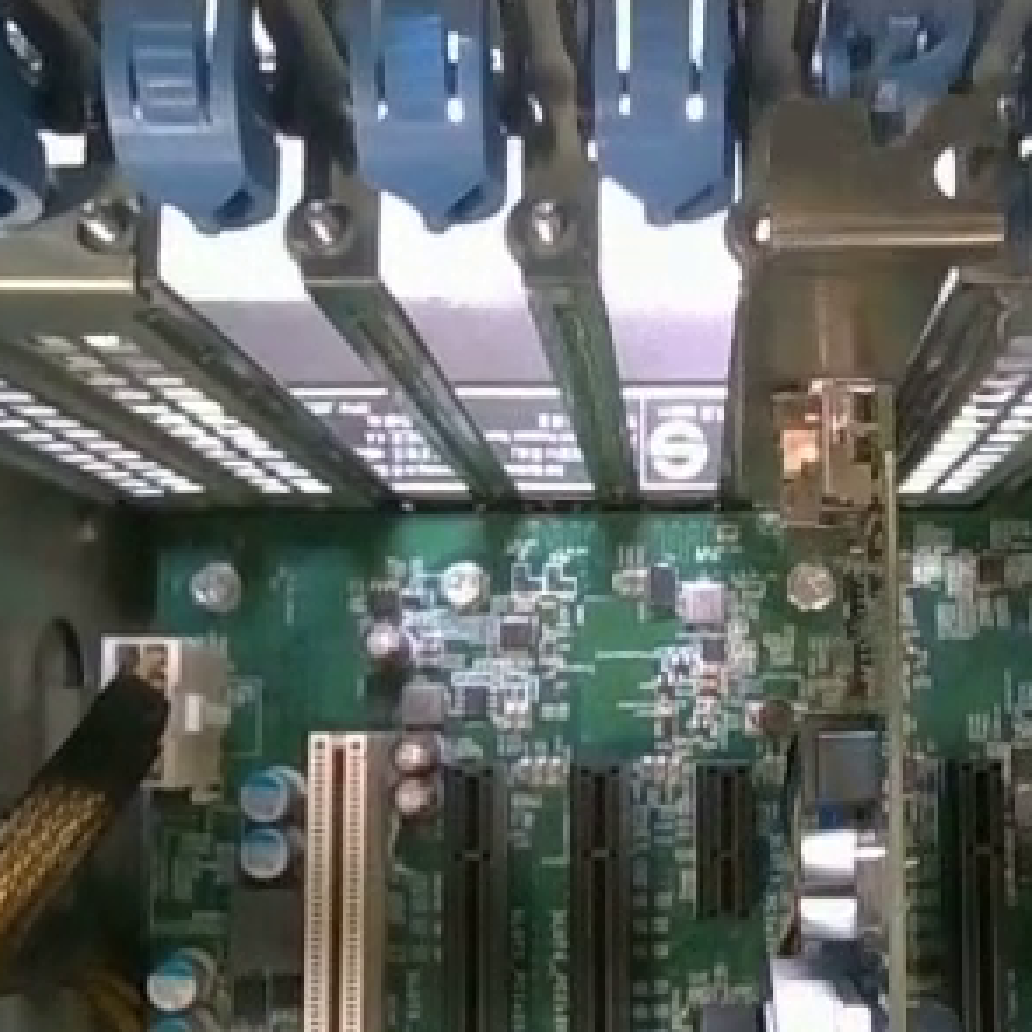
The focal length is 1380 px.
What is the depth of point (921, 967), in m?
0.23
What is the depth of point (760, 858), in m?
0.23
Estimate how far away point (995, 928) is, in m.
0.23
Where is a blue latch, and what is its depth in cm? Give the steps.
Position in the image: (183, 89)
Endpoints: (106, 110), (264, 110)
Size in pixels = 264 - 106 = 158 px
Physical size ≈ 1.2 cm
Depth = focal length · physical size / size in pixels = 1380 · 1.2 / 158 = 10.5 cm
